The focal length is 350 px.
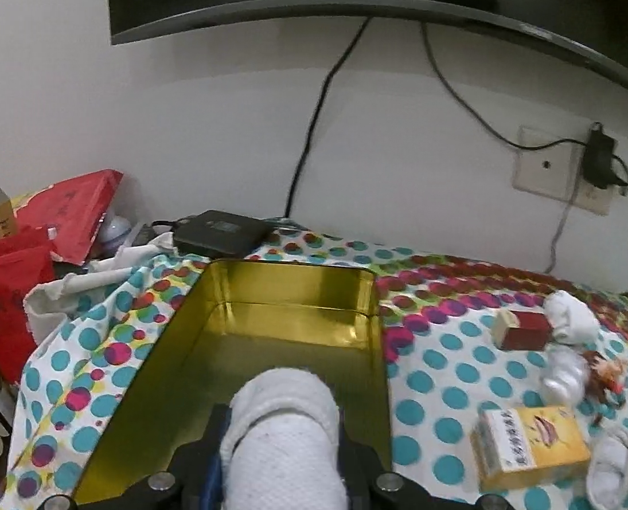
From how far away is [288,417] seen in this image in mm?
84

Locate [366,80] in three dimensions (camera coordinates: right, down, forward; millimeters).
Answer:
(71, -224, 408)

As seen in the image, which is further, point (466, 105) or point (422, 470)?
point (466, 105)

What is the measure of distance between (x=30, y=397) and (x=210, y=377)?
0.688ft

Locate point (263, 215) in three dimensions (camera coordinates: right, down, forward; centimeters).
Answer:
(-7.4, -6.0, 52.2)

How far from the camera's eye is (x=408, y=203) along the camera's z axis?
468 mm

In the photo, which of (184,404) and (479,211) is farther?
(479,211)

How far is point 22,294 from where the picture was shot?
0.964 ft

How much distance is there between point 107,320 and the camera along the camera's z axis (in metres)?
0.319

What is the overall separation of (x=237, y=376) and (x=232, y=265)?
0.109 metres

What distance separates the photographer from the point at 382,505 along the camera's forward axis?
0.065 m

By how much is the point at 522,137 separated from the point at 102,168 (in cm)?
64.9

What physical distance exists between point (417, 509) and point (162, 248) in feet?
1.418

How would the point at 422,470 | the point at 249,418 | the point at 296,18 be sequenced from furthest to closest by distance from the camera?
the point at 296,18, the point at 422,470, the point at 249,418

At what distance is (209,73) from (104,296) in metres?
0.331

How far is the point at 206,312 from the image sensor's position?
0.311m

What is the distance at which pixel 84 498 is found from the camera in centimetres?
11.9

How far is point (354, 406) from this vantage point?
0.244 meters

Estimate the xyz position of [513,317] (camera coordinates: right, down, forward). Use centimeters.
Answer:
(19.8, 5.2, 30.5)

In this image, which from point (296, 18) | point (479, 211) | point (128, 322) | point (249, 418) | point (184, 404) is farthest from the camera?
point (479, 211)

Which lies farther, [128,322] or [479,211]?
[479,211]

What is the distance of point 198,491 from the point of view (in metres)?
0.063

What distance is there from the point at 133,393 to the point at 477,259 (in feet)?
1.526
